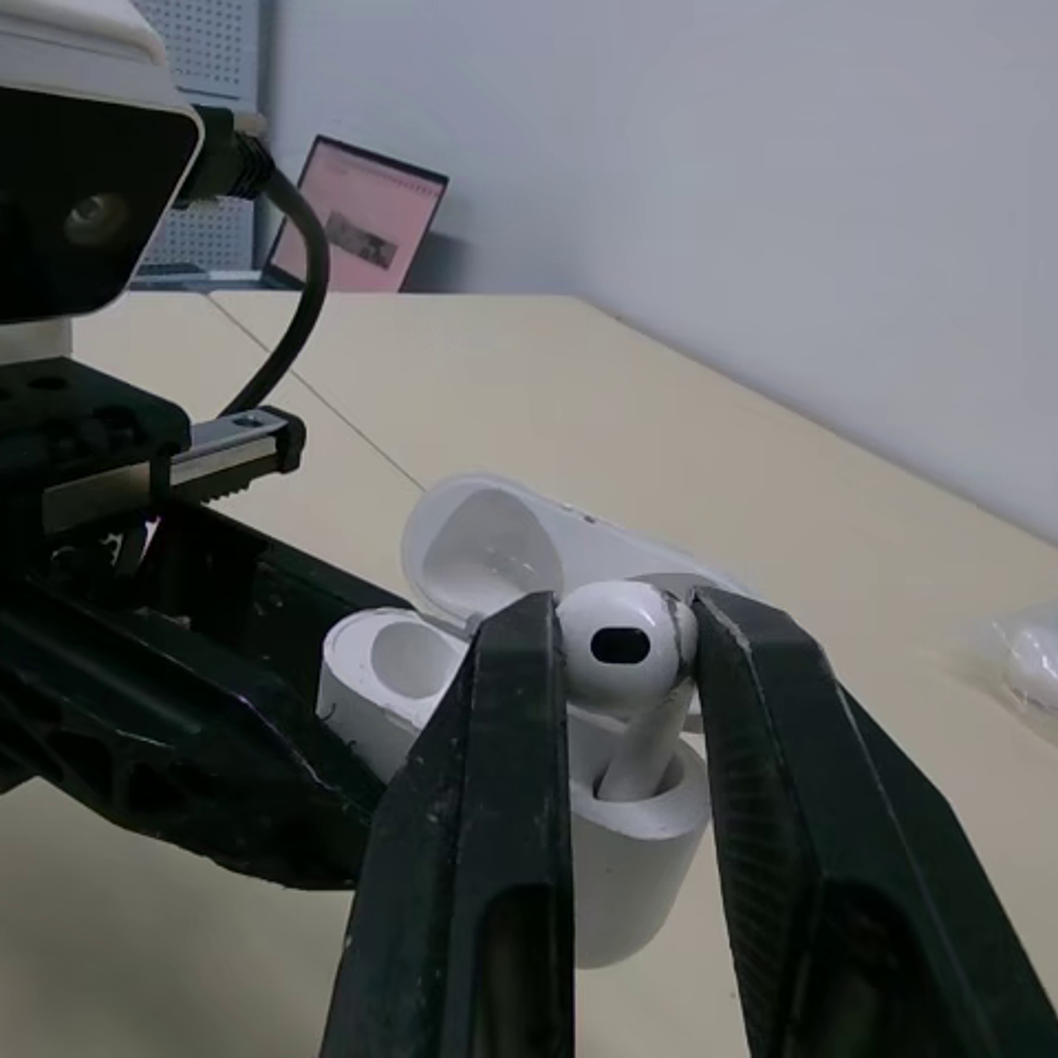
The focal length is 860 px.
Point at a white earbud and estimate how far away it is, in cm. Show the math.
Pixel: (624, 644)
Opposite edges: (622, 583), (651, 795)
Size in pixels = √((651 − 622)² + (795 − 583)²) = 214 px
Real size ≈ 2.5 cm
Depth = focal length × real size / size in pixels = 860 × 2.5 / 214 = 10.0 cm
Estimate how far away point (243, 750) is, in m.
0.095
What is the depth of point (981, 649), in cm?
44.7
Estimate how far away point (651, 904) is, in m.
0.104
